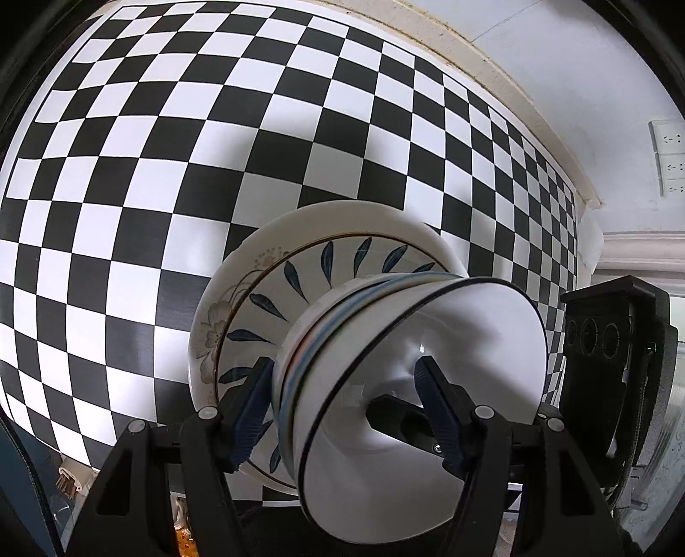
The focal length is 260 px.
Operator: From the viewpoint of this shot, is point (x=470, y=451) under 4 cm away?
Robot: Nope
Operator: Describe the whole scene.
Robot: A wide-angle view looks down on a black-and-white checkered surface, where tilted, stacked bowls sit between the black fingers of a gripper. Decorated plates lie beneath the bowls. A pale wall with an outlet is visible at the upper right.
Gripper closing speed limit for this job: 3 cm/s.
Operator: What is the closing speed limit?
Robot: 3 cm/s
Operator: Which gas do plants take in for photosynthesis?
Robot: Carbon dioxide
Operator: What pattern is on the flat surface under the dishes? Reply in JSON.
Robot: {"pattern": "checkered", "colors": ["black", "white"]}
Operator: distance from camera to the top bowl located at (x=392, y=364)?
Robot: 14.6 cm
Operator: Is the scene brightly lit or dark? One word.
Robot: Bright
